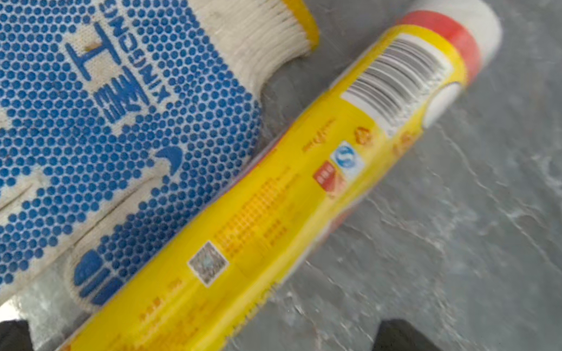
sensor-to-spot at (559, 322) distance:
23cm
sensor-to-spot at (69, 9) distance:
13cm
sensor-to-spot at (141, 178) distance:
14cm
sensor-to-spot at (291, 257) distance:
14cm
sensor-to-spot at (281, 256) distance:
14cm
sensor-to-spot at (207, 177) distance:
15cm
